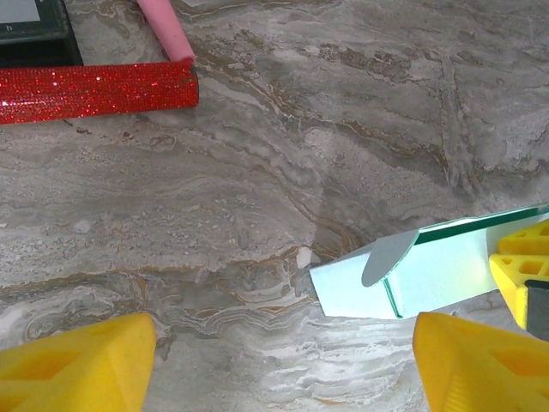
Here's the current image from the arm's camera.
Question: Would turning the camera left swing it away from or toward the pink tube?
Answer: Toward

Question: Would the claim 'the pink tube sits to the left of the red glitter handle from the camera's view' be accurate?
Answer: No

